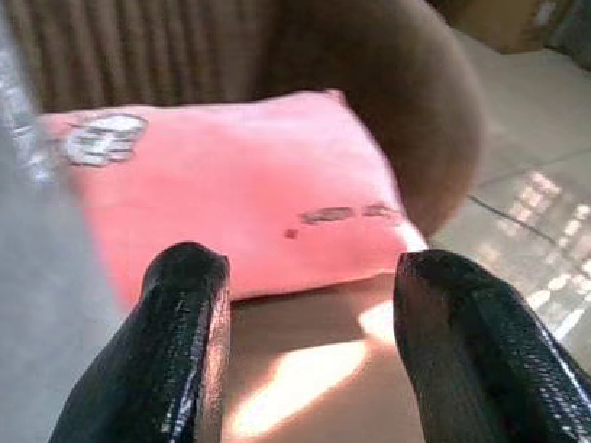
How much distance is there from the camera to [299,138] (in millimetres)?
561

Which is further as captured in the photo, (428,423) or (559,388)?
(428,423)

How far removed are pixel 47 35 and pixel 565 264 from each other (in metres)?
1.207

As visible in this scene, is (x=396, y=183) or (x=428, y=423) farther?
(x=396, y=183)

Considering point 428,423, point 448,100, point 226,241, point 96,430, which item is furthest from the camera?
point 448,100

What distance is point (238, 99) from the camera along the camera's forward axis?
2.342ft

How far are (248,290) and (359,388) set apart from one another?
0.417 feet

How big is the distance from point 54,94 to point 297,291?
1.080 ft

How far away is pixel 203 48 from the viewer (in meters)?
0.678

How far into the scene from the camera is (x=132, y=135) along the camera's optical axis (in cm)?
52.3

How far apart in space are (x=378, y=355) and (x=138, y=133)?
0.971ft

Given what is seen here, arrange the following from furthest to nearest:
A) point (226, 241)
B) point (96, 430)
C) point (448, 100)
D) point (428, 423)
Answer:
point (448, 100)
point (226, 241)
point (428, 423)
point (96, 430)

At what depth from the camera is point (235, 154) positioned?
53.2cm

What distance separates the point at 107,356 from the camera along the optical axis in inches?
2.63

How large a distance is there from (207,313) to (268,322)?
45.9cm

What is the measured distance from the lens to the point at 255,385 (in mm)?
473

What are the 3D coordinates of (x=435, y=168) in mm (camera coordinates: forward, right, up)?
(680, 159, 60)

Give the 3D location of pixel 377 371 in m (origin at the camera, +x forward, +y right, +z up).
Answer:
(0.524, 0.072, -0.133)

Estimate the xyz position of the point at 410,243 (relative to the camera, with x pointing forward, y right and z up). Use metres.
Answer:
(0.571, 0.110, -0.022)

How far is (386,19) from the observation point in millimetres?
682

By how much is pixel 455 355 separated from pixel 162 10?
0.648 meters

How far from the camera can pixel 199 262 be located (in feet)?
0.282
